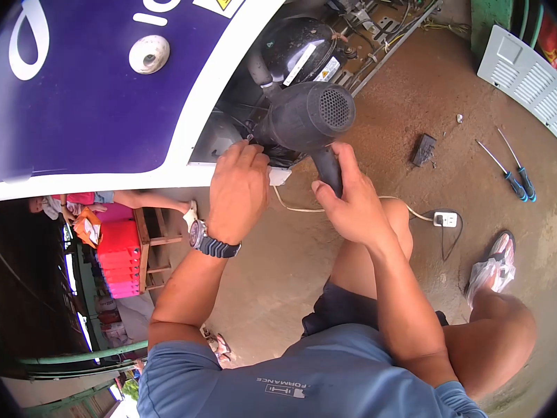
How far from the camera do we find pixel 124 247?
4.458ft

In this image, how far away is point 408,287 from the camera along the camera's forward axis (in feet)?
0.779

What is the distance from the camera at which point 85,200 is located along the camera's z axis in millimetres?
993

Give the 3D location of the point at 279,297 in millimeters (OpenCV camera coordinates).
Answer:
(3, 446, 1017)

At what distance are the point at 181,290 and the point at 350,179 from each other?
28.8cm

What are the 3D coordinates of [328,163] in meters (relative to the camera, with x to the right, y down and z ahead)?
(0.064, -0.059, 0.270)

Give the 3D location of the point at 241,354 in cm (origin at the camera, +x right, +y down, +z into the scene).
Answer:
(-30.2, 116.7, 140.7)

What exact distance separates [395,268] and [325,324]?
29.1cm

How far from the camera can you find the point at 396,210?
45.3 cm

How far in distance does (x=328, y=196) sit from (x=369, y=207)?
5.4cm

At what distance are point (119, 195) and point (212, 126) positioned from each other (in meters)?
1.227

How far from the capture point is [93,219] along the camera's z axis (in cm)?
88.5

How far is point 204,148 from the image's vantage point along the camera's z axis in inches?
15.50

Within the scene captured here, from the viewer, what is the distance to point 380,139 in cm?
60.5

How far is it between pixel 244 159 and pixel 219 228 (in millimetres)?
104

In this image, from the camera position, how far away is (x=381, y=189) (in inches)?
24.58

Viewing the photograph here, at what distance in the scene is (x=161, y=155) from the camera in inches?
9.60
